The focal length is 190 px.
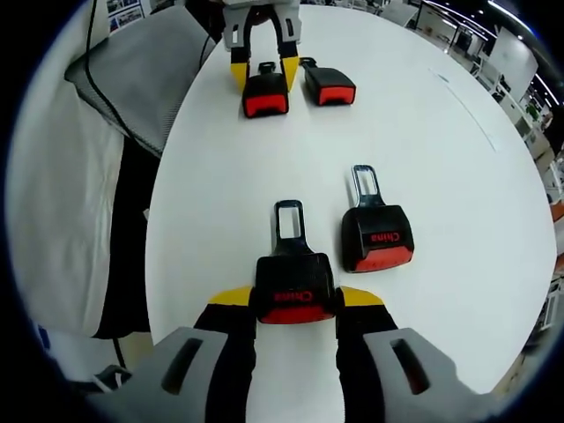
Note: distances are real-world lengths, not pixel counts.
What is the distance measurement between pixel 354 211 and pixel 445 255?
0.389 feet

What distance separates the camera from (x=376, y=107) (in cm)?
21.2

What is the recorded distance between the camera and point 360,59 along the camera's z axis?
0.274 meters

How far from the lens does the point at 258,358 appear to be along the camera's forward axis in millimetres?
108

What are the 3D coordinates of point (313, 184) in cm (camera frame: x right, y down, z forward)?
(2.3, -2.3, 16.3)

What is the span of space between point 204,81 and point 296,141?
228 millimetres

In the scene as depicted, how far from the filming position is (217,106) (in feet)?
0.700

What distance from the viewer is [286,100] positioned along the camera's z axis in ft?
0.591

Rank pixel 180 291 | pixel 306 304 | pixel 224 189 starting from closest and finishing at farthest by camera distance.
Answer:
pixel 306 304 < pixel 180 291 < pixel 224 189

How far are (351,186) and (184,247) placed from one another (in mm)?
157

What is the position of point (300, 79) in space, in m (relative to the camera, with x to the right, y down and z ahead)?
(0.021, -0.200, 0.234)

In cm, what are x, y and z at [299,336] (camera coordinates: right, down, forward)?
(0.9, 9.2, 11.6)

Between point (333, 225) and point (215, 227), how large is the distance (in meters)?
0.098

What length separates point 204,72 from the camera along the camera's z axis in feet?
0.861

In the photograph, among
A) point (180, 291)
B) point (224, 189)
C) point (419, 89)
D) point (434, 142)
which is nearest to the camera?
point (180, 291)

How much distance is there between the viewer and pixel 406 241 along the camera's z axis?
0.117m

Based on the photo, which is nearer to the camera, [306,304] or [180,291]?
[306,304]

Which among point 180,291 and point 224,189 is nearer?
point 180,291

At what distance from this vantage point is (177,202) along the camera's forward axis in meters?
0.158

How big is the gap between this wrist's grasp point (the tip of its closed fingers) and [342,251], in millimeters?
51

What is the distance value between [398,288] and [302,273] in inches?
3.46

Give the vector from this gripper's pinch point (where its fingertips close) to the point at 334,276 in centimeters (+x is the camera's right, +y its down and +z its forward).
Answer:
(3.2, -1.2, 0.8)

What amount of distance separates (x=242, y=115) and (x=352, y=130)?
131 mm

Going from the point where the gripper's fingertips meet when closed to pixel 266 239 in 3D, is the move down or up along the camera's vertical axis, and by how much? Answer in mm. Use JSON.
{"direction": "up", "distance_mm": 40}

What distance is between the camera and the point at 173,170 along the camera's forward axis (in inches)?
6.81

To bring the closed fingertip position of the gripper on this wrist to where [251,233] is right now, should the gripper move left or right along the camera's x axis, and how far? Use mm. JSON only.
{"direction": "left", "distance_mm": 32}
